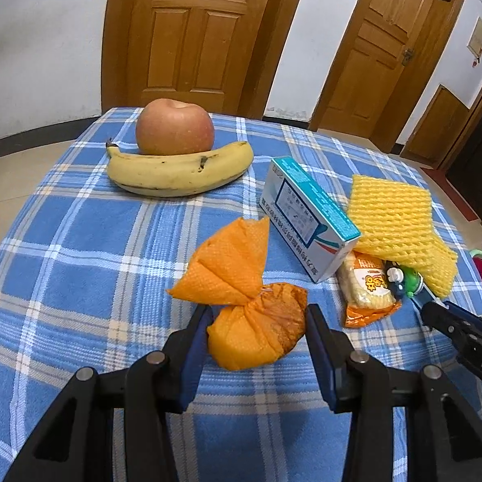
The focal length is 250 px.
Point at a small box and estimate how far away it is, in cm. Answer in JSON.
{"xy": [310, 221], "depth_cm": 16.8}
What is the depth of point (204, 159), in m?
0.192
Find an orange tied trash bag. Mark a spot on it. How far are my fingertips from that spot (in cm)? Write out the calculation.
Where the fingertips would meet: at (260, 310), depth: about 13.1 cm
Orange tied trash bag: at (260, 324), depth: about 10.7 cm
Forward = object depth - fingertip depth = 10.7 - 13.1 = -2.4 cm
Right of the fingertips: about 0.0 cm
Down from the fingertips: about 0.0 cm
Total distance = sqrt(forward^2 + right^2 + down^2) = sqrt((-2.4)^2 + 0.0^2 + 0.0^2) = 2.4 cm
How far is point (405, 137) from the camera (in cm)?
196.7
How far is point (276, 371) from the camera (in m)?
0.136
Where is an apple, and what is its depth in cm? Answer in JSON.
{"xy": [169, 125], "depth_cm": 18.4}
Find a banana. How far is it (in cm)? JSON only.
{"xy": [181, 175], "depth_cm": 18.3}
